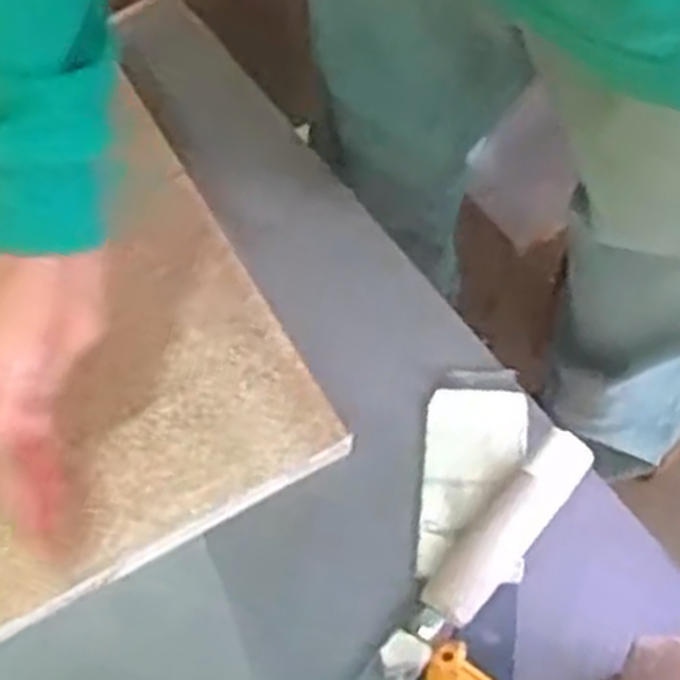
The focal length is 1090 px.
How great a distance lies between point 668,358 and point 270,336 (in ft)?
0.84

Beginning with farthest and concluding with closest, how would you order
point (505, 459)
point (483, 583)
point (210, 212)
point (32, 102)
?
point (210, 212) → point (505, 459) → point (483, 583) → point (32, 102)

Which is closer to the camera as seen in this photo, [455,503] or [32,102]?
[32,102]

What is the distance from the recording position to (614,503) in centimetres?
53.4

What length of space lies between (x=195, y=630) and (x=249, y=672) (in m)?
0.04

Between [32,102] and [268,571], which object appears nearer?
[32,102]

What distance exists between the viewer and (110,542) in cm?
53.2

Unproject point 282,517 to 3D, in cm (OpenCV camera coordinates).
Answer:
(-2.9, 9.1, 55.1)

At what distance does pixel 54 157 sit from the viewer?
1.457ft

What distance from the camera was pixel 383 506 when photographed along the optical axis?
55.0 centimetres

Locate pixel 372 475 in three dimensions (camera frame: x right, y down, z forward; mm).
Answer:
(17, 70, 558)

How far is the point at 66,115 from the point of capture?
44.2 centimetres

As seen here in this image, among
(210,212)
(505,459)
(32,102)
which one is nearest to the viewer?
(32,102)

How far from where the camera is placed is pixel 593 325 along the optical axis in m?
0.73

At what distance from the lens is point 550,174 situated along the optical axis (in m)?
1.32

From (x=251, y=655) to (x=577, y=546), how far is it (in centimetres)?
16.9

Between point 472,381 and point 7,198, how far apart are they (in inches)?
10.02

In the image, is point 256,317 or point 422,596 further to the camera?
point 256,317

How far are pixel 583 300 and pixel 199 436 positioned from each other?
305 millimetres

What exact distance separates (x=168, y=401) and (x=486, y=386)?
0.17m

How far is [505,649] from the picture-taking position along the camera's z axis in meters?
0.52

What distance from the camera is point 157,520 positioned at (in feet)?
1.76

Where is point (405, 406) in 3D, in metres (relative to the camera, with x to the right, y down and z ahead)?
(0.034, 0.036, 0.577)
